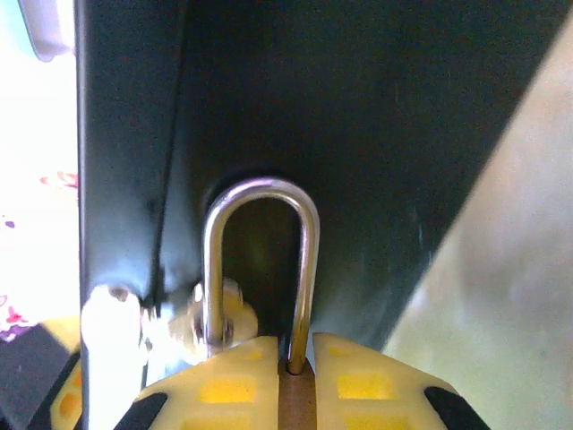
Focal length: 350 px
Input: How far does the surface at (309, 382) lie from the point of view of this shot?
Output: about 81 mm
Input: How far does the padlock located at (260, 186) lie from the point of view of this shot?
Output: about 67 mm
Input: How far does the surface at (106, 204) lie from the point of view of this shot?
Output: about 65 mm
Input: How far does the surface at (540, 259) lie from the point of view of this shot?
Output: about 68 mm
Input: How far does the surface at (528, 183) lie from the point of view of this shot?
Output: about 72 mm
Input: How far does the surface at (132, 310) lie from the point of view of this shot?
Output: about 77 mm
